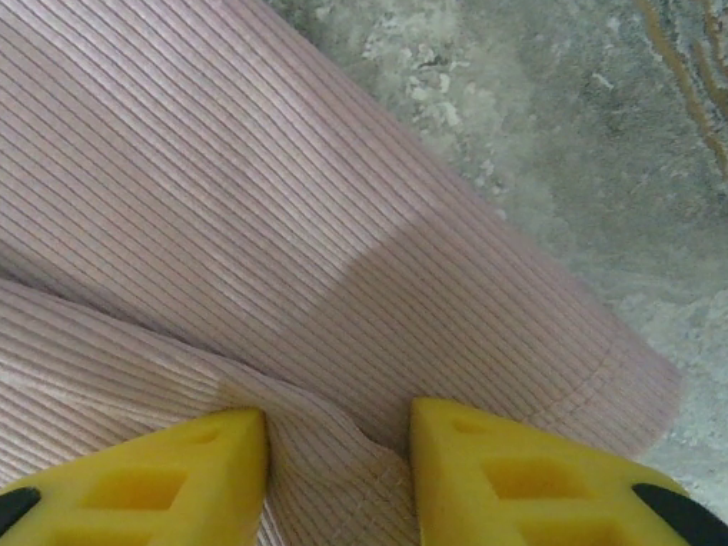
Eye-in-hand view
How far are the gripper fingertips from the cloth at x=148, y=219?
That's about 1.8 in.
